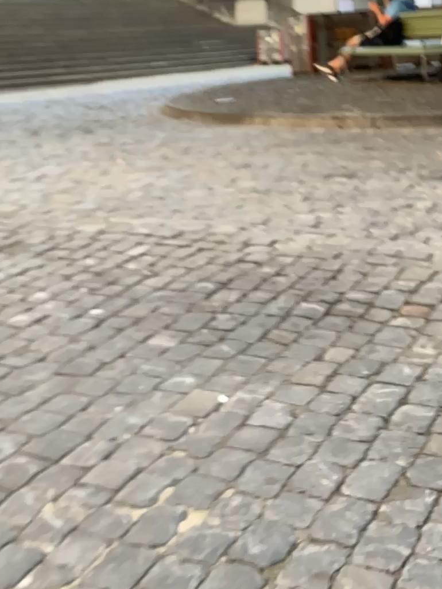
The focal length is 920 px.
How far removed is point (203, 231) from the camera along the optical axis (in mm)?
4318

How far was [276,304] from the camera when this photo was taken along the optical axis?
11.4ft

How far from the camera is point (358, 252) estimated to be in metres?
3.93

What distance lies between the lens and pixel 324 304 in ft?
11.3

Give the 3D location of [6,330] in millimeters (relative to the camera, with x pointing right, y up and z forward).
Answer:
(-775, -126, 3420)

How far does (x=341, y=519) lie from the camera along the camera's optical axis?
212 centimetres

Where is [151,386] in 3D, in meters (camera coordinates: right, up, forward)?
(-0.21, -0.28, 2.87)

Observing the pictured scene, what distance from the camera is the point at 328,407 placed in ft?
8.69

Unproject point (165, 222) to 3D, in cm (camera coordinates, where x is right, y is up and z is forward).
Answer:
(-27, 35, 447)

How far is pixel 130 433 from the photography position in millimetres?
2587

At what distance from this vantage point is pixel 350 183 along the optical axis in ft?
15.8

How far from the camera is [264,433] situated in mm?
2530
